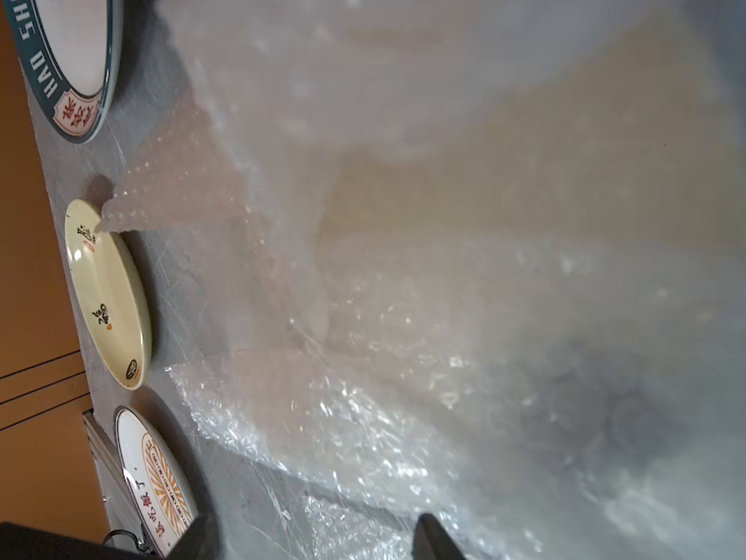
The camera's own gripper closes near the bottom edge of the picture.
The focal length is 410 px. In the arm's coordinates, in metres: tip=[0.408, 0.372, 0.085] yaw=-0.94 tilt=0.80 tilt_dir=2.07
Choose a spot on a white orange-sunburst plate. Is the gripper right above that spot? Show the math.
White orange-sunburst plate: at (158, 484)
Going straight down, the gripper lands at: (462, 411)
Offset right in the image: about -0.303 m
Offset up in the image: about -0.232 m
Image right, in the arm's axes = (cos(yaw), sin(yaw)) = (cos(-0.94), sin(-0.94)) = (0.590, -0.808)
Image up, in the arm's axes = (-sin(yaw), cos(yaw)) = (0.808, 0.590)
Move = offset right * image right + offset up * image up = -0.303 * (0.590, -0.808) + (-0.232) * (0.808, 0.590) = (-0.366, 0.108) m
Target = tip + move = (0.408, 0.372) + (-0.366, 0.108) = (0.042, 0.480) m
Distance to move = sqrt((-0.366)^2 + 0.108^2) = 0.382 m
Lined up (within 0.02 m)? 0.382 >= 0.02, so no
